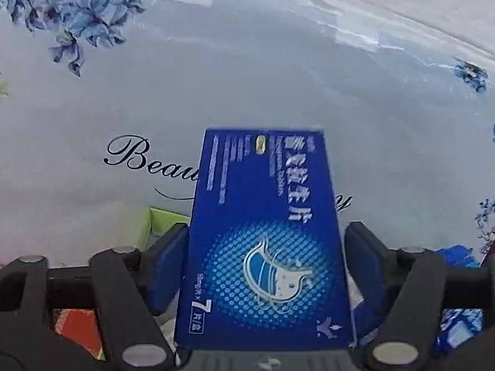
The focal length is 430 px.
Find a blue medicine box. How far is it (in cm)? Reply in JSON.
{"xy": [263, 276], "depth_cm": 12.0}
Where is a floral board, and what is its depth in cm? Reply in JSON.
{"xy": [75, 77], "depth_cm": 25.0}
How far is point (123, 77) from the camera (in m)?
0.253
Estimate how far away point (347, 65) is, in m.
0.266
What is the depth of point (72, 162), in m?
0.271
